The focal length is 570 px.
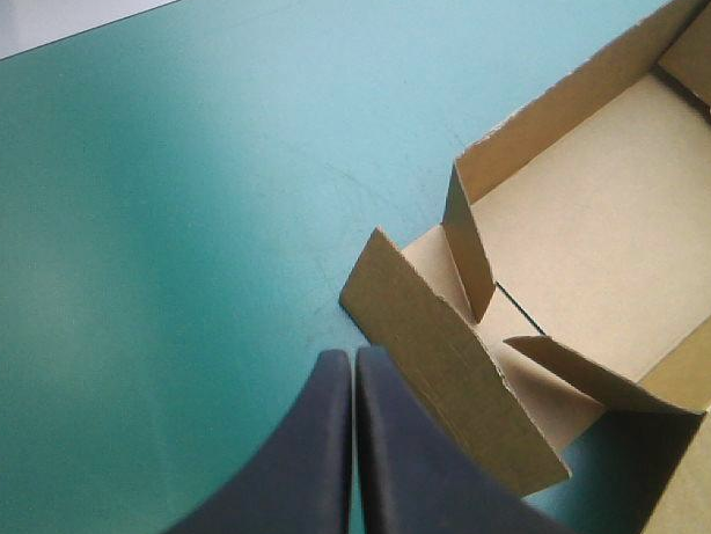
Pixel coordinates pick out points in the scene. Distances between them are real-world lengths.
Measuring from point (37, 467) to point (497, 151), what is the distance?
37.8cm

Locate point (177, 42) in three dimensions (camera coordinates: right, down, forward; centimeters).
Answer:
(-16.3, -20.7, 51.8)

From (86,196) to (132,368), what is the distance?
0.150 m

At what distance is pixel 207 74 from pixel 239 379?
0.892 feet

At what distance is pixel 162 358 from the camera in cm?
42.2

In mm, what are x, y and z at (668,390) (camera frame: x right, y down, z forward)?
(191, 75, 360)

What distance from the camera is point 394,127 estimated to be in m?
0.482

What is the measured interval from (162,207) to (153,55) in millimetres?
157

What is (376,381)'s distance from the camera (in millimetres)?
101

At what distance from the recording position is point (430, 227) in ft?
1.473

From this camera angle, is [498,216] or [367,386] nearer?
[367,386]

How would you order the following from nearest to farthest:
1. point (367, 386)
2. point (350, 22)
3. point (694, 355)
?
point (367, 386), point (694, 355), point (350, 22)

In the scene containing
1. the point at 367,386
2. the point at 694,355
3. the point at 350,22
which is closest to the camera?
the point at 367,386

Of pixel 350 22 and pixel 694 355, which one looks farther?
pixel 350 22

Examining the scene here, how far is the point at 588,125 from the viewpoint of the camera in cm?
46.7

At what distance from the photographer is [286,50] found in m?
0.514

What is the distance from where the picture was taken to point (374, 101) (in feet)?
1.614

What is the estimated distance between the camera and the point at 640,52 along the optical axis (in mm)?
421

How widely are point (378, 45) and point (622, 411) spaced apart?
35.8 cm

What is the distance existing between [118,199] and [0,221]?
0.094 meters

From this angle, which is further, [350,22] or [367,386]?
[350,22]

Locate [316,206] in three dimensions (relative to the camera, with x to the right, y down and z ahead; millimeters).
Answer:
(-31, -49, 457)

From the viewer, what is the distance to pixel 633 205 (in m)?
0.441
